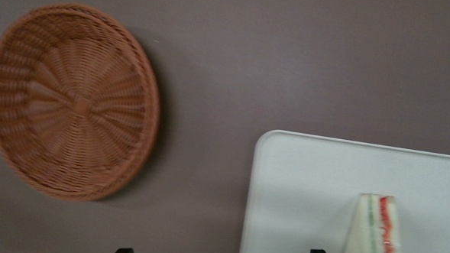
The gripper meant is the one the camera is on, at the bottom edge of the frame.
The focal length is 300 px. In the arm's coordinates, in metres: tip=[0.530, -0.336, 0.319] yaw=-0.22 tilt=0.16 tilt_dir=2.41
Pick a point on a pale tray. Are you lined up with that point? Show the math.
Pale tray: pixel (305, 192)
Going straight down, the gripper lands at: (265, 173)
Error right in the picture ≈ 0.063 m
Error up in the picture ≈ -0.029 m
Picture right, in the arm's axes = (cos(yaw), sin(yaw)) = (cos(-0.22), sin(-0.22)) = (0.976, -0.218)
Picture up, in the arm's axes = (-sin(yaw), cos(yaw)) = (0.218, 0.976)
Move = error right * picture right + error up * picture up = 0.063 * (0.976, -0.218) + (-0.029) * (0.218, 0.976) = (0.055, -0.042) m
Goal = tip + move = (0.530, -0.336) + (0.055, -0.042) = (0.585, -0.378) m
Distance to move = sqrt(0.055^2 + (-0.042)^2) = 0.069 m
Lined up (within 0.02 m)? 0.069 >= 0.02, so no
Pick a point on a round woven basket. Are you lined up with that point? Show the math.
Round woven basket: pixel (72, 101)
Going straight down, the gripper lands at: (265, 173)
Error right in the picture ≈ -0.315 m
Error up in the picture ≈ 0.119 m
Picture right, in the arm's axes = (cos(yaw), sin(yaw)) = (cos(-0.22), sin(-0.22)) = (0.976, -0.218)
Picture up, in the arm's axes = (-sin(yaw), cos(yaw)) = (0.218, 0.976)
Move = error right * picture right + error up * picture up = -0.315 * (0.976, -0.218) + 0.119 * (0.218, 0.976) = (-0.281, 0.185) m
Goal = tip + move = (0.530, -0.336) + (-0.281, 0.185) = (0.249, -0.151) m
Distance to move = sqrt((-0.281)^2 + 0.185^2) = 0.336 m
Lined up (within 0.02 m)? 0.336 >= 0.02, so no
